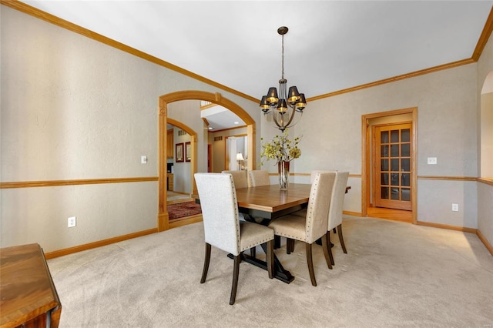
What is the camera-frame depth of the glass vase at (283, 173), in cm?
264.3
